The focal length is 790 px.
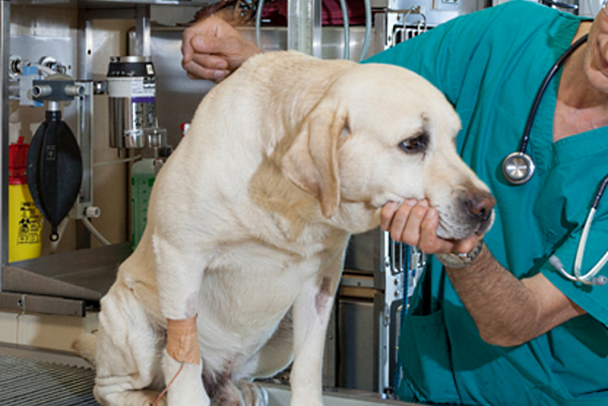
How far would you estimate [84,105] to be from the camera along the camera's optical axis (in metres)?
2.03

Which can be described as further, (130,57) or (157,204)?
(130,57)

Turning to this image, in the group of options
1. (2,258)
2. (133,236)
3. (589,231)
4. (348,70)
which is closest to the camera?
(348,70)

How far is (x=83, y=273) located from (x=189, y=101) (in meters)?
0.59

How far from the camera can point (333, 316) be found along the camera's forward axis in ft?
6.46

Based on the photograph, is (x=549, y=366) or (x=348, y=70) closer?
(x=348, y=70)

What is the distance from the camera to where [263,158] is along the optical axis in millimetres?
931

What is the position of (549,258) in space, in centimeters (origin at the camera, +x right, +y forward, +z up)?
(34, 111, -8)

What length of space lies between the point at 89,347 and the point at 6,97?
2.48 ft

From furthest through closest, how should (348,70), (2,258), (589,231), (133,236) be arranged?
(133,236), (2,258), (589,231), (348,70)

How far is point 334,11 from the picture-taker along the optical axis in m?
2.00

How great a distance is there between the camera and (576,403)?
3.82 feet

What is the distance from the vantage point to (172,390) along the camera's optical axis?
1.03 m

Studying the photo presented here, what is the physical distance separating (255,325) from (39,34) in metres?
1.46

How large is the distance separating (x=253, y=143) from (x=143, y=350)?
0.38 m

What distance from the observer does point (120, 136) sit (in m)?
1.98

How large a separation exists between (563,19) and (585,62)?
19cm

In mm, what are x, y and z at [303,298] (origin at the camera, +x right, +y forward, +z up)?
(-1, 1120, -135)

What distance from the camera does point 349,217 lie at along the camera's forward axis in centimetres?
94

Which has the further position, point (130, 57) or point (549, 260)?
point (130, 57)

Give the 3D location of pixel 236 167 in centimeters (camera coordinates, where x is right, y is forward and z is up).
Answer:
(-8, 93, 4)

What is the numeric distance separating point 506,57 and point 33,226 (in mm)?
1336

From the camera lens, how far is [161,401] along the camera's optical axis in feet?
3.66
